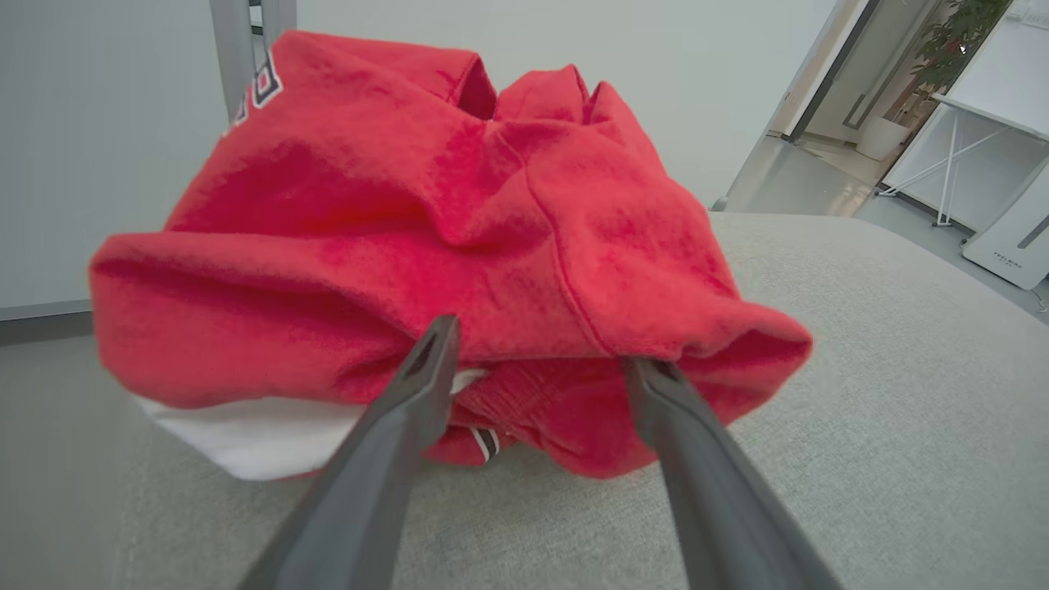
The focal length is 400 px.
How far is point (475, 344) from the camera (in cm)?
10.9
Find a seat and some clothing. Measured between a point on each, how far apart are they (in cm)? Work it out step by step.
Seat: at (861, 345), depth ≈ 32.3 cm
Clothing: at (460, 204), depth ≈ 11.8 cm
Gap in the image plane ≈ 30.3 cm
Depth gap = 32.3 − 11.8 = 20.5 cm
Total distance = √(gap in the image plane² + depth gap²) = √(30.3² + 20.5²) = 36.6 cm
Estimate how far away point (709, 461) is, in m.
0.067
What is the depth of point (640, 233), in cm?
10.6
